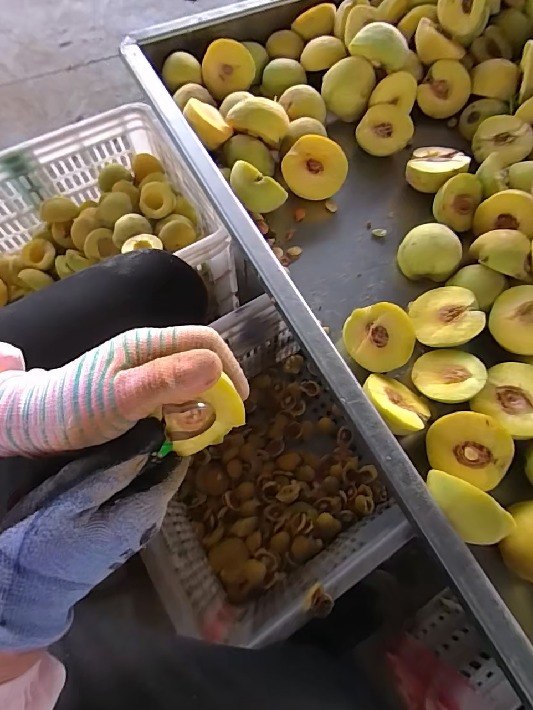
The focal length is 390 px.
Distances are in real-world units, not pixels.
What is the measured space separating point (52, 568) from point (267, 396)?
22.44 inches

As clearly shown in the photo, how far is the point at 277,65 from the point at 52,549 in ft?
1.934

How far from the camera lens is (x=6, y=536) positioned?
0.631 ft

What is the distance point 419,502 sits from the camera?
10.95 inches

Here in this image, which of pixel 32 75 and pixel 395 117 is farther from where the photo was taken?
pixel 32 75

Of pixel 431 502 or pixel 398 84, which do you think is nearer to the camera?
pixel 431 502

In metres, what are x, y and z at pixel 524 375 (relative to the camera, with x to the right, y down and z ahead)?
(0.225, 0.018, 0.335)

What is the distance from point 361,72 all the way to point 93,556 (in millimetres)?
558

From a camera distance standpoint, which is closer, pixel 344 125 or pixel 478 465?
pixel 478 465

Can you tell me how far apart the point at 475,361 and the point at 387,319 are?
8.7 cm

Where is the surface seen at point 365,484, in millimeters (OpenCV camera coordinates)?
(176, 230, 682)

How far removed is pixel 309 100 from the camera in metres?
0.478

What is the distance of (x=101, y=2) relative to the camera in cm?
124.0

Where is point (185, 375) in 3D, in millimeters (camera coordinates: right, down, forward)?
(-42, 11, 201)

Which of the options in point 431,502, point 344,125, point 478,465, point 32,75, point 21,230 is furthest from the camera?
point 32,75

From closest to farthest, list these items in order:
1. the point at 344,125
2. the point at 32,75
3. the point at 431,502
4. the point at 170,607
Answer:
the point at 431,502, the point at 170,607, the point at 344,125, the point at 32,75

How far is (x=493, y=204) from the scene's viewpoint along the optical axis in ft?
1.321

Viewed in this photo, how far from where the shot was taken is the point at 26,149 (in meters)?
0.659

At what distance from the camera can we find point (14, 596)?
0.620 ft

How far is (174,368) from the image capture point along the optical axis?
0.661ft

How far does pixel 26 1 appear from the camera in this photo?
1339mm

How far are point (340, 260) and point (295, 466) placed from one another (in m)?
0.409

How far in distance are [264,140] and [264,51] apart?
183mm
